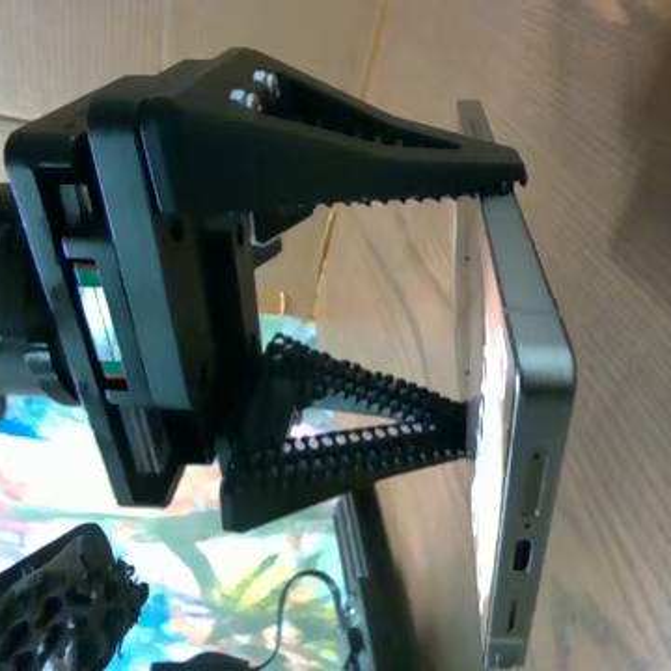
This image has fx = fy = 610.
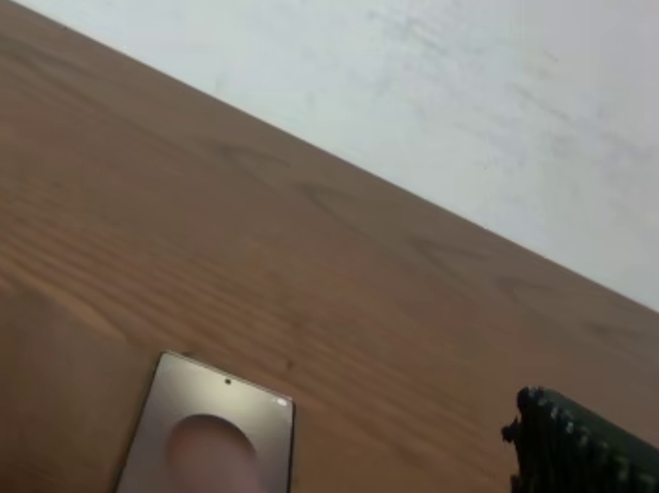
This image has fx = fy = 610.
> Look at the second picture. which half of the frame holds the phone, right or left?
left
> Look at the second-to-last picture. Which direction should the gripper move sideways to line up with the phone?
right
